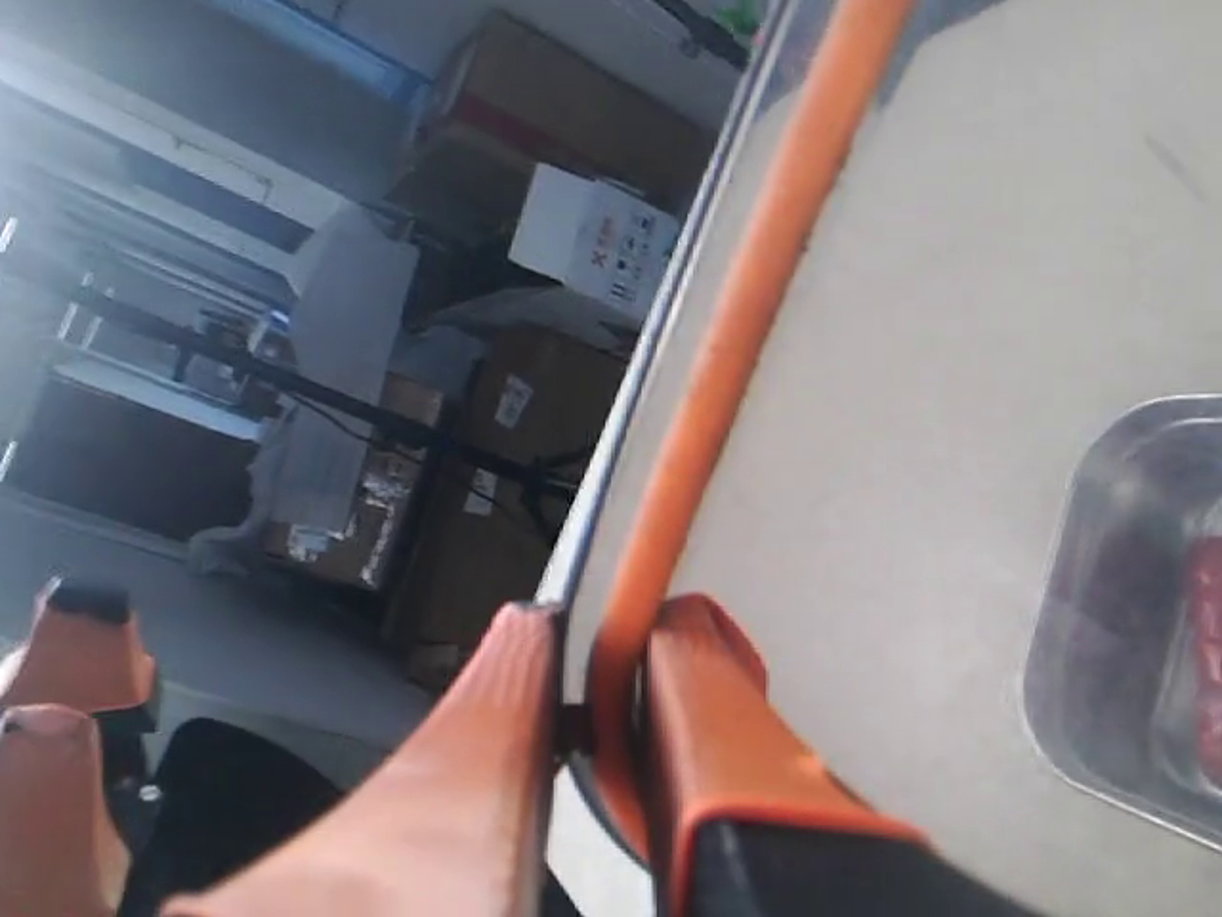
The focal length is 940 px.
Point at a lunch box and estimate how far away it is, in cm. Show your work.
Pixel: (1127, 556)
Edge pixels: (1121, 417), (1121, 807)
Apparent size = 807 - 417 = 390 px
Actual size ≈ 14.0 cm
Depth = focal length × actual size / apparent size = 940 × 14.0 / 390 = 33.7 cm
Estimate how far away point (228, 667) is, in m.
1.780
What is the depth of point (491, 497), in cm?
198.1
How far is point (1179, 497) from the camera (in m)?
0.378
